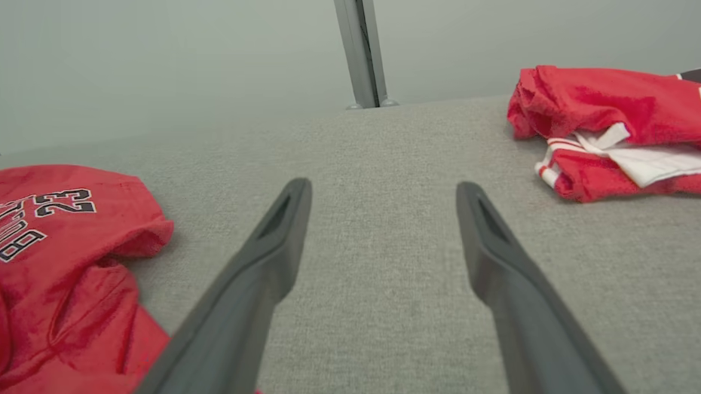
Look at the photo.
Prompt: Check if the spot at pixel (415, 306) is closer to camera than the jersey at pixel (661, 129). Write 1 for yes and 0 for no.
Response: 1

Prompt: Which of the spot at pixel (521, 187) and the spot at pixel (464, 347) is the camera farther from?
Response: spot at pixel (521, 187)

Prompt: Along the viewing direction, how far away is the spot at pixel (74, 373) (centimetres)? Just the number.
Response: 19.0

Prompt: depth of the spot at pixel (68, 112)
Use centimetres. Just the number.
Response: 88.9

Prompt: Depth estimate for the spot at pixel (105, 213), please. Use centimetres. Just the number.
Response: 26.1

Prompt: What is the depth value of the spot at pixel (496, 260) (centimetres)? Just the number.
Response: 7.8

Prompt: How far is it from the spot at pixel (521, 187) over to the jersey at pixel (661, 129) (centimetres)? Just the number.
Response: 10.3

